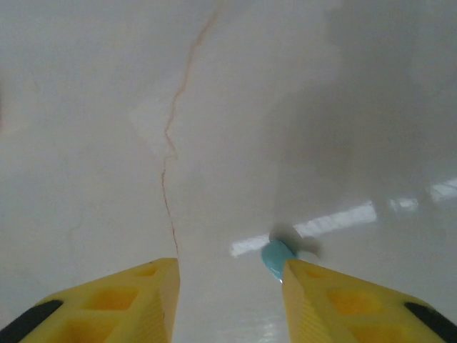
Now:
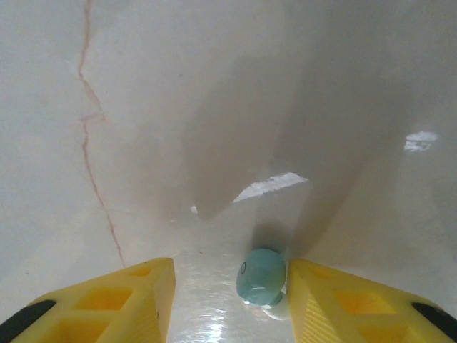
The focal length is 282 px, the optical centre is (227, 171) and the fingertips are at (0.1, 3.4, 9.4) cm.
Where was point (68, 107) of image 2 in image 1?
[156, 151]
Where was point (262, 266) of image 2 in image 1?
[278, 254]
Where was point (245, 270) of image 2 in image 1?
[265, 254]
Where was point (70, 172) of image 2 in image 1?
[151, 192]
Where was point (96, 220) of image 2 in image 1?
[163, 225]
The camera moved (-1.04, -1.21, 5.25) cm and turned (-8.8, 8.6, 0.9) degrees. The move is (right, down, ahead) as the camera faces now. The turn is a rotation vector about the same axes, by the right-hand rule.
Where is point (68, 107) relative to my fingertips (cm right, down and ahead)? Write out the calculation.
Match in image 1: (156, 151)
Lens distortion: small
With the camera's turn undone = (156, 151) rotated by (8.8, -8.6, -0.9) degrees = (106, 106)
Disparity in x = 106 - 68 = 38 px
Pixels from centre = 106 - 227 = -121 px
Depth = (focal length · move right - pixels from centre · move ahead) / disparity = (282 · (-1.04) - (-121) · 5.25) / 38 = (-293.28 - (-635.25)) / 38 = 341.97 / 38 = 9.0 cm
Right of the camera = (x - centre x) · depth / focal length = (68 - 227) · 9.0 / 282 = -5.1 cm
Down from the camera = (y - centre y) · depth / focal length = (107 - 171) · 9.0 / 282 = -2.0 cm
From the fingertips = (right, down, depth) - fingertips = (-5.1, -2.0, 9.0) - (0.1, 3.4, 9.4) = (-5.2, -5.4, -0.4) cm
Would the fingertips close on that exact spot? no
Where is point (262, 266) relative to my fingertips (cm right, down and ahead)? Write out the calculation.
Match in image 1: (278, 254)
Lens distortion: small
With the camera's turn undone = (278, 254) rotated by (8.8, -8.6, -0.9) degrees = (235, 207)
Disparity in y = 207 - 266 = -59 px
Pixels from centre = 207 - 171 = 36 px
Depth = (focal length · move down - pixels from centre · move ahead) / disparity = (282 · (-1.21) - 36 · 5.25) / (-59) = (-341.22 - 189) / (-59) = -530.22 / (-59) = 9.0 cm
Right of the camera = (x - centre x) · depth / focal length = (262 - 227) · 9.0 / 282 = 1.1 cm
Down from the camera = (y - centre y) · depth / focal length = (266 - 171) · 9.0 / 282 = 3.0 cm
From the fingertips = (right, down, depth) - fingertips = (1.1, 3.0, 9.0) - (0.1, 3.4, 9.4) = (1.0, -0.4, -0.4) cm
Would the fingertips close on that exact spot? yes
